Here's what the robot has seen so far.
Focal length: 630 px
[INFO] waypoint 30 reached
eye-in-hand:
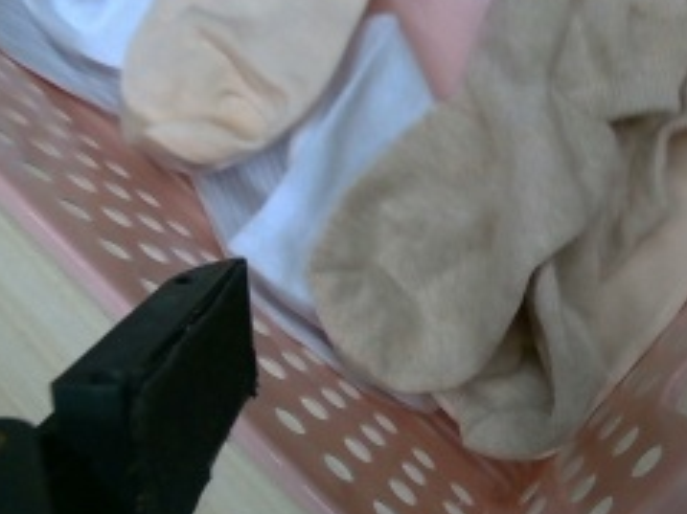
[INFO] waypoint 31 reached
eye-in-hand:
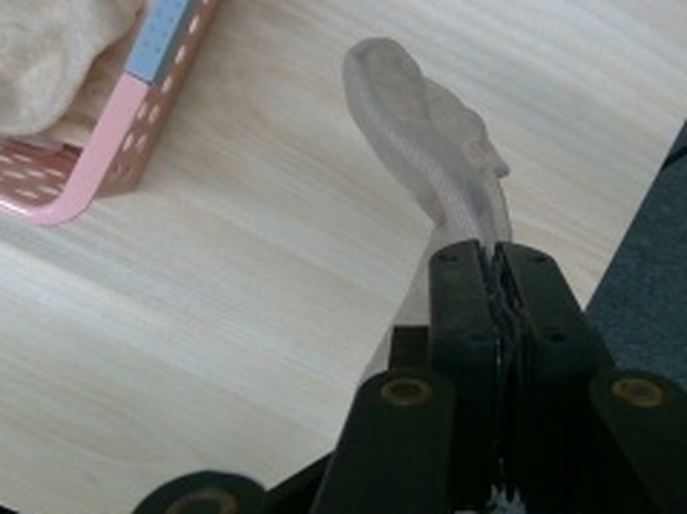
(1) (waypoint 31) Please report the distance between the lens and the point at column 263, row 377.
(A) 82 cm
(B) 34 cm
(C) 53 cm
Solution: B
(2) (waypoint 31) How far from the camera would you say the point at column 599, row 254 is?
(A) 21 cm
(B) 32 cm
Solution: B
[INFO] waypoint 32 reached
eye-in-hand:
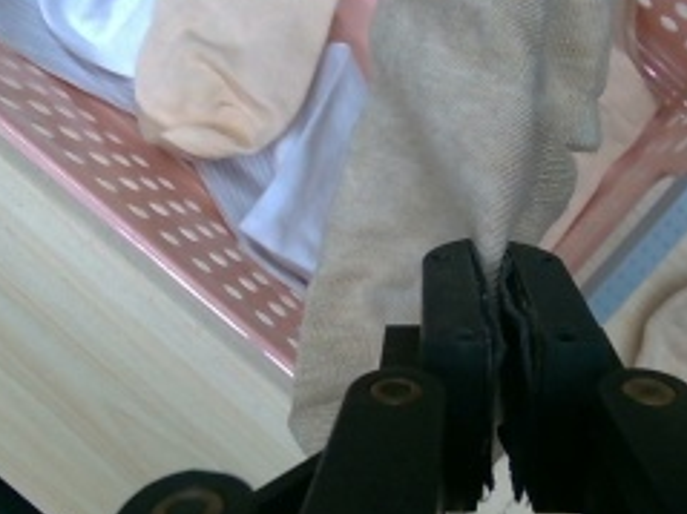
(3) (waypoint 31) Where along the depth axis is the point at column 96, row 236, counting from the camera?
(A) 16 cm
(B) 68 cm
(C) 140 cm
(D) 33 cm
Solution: D
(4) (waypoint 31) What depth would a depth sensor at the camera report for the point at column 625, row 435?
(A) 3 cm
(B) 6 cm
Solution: B
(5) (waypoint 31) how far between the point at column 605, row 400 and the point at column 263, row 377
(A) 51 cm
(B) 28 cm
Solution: B
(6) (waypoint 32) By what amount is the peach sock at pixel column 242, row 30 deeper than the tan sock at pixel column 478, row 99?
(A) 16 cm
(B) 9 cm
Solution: A
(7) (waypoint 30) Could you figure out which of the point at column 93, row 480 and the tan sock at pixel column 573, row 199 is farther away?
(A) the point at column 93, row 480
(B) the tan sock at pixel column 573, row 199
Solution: B
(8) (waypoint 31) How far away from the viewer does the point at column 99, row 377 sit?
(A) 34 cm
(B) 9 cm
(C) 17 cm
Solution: A
